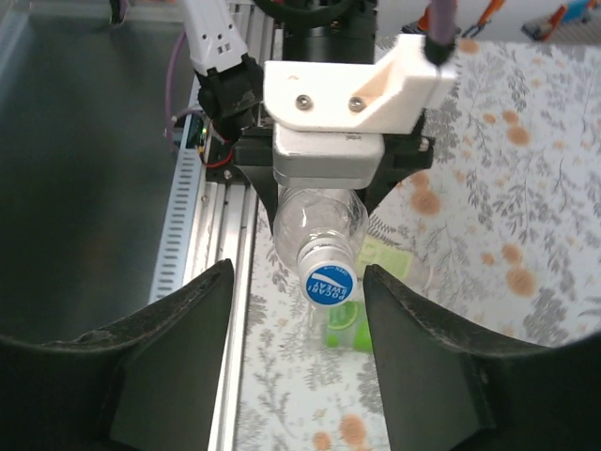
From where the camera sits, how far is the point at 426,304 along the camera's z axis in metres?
0.099

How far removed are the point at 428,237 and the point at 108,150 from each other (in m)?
0.516

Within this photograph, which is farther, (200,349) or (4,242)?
(4,242)

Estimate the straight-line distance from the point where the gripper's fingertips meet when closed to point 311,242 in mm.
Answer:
65

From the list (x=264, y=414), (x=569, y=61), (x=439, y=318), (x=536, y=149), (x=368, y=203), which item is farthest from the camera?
(x=569, y=61)

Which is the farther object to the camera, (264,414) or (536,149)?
(536,149)

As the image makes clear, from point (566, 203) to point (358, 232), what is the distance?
0.506 metres

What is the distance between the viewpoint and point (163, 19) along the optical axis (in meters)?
0.711

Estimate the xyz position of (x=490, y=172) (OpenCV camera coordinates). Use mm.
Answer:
(304, -83, 593)

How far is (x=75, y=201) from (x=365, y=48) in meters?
0.509

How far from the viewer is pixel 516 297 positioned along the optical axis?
50.9 cm

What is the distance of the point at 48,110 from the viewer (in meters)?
0.615

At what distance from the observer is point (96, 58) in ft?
2.186

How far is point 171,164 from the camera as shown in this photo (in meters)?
0.579

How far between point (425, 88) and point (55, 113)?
0.685m

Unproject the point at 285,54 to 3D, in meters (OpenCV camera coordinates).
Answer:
(-0.010, -0.102, 0.221)

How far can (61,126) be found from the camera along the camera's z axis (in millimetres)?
602

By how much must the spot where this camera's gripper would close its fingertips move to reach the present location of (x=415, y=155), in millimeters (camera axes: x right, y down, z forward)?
(62, -56, 48)

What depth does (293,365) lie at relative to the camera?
464 mm

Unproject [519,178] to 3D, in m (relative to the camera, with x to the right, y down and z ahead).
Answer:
(0.350, -0.074, 0.590)

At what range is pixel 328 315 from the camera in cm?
43.7

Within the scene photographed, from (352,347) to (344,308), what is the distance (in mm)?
45

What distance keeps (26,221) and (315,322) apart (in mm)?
442

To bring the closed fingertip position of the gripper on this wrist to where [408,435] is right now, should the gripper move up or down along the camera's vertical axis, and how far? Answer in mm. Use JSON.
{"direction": "down", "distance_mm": 32}

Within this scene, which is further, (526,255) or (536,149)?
(536,149)

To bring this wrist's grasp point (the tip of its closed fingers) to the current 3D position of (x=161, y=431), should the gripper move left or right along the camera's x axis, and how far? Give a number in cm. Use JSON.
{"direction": "left", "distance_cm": 2.8}

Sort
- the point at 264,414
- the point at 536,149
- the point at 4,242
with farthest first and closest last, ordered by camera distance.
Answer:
the point at 536,149, the point at 4,242, the point at 264,414
